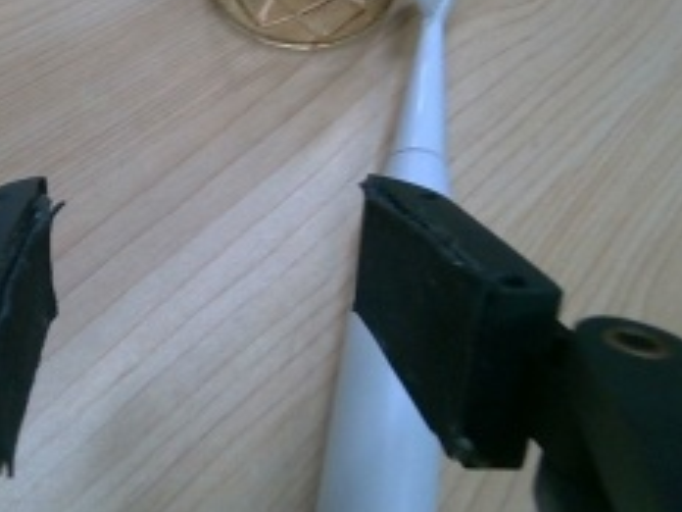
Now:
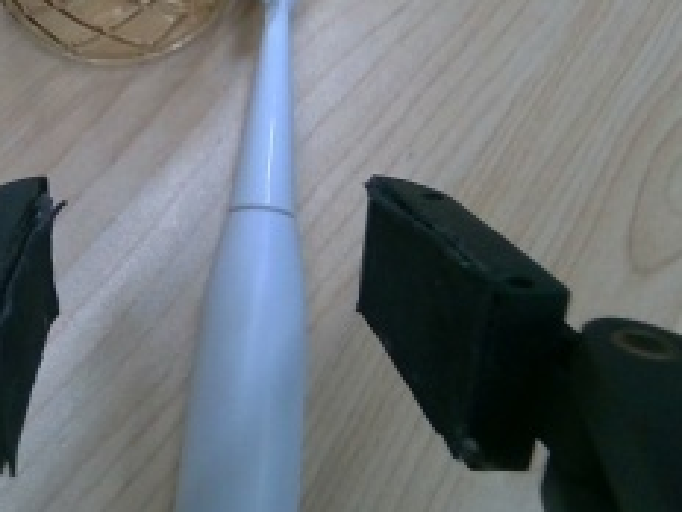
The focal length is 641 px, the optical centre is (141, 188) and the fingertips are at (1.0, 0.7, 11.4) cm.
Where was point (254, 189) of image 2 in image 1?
[415, 139]
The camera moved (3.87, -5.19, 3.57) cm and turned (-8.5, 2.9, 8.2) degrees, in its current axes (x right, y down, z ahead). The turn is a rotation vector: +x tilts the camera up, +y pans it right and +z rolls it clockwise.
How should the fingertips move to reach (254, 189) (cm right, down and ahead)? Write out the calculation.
Match in image 1: (415, 139)
Lens distortion: small
Without the rotation = (415, 139) rotated by (8.5, -2.9, -8.2) degrees = (368, 7)
Shift in y = 7 - 189 = -182 px
Pixels from centre = 7 - 188 = -181 px
Depth = (focal length * move down - pixels from centre * move ahead) / shift = (641 * (-5.19) - (-181) * 3.57) / (-182) = (-3326.79 - (-646.17)) / (-182) = -2680.62 / (-182) = 14.7 cm
Right of the camera = (x - centre x) * depth / focal length = (254 - 141) * 14.7 / 641 = 2.6 cm
Down from the camera = (y - centre y) * depth / focal length = (189 - 188) * 14.7 / 641 = 0.0 cm
Offset = (right, down, depth) - fingertips = (2.6, 0.0, 14.7) - (1.0, 0.7, 11.4) = (1.6, -0.7, 3.3) cm
Would closing now pinch that exact spot? no
